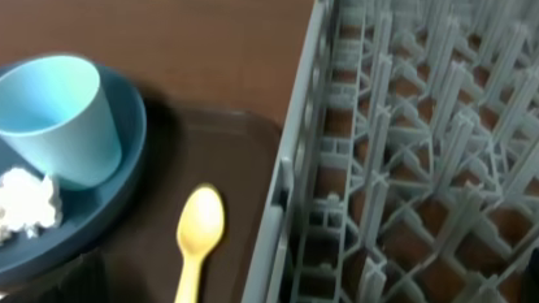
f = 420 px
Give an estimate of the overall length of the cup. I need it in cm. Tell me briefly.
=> I'd say 9.8cm.
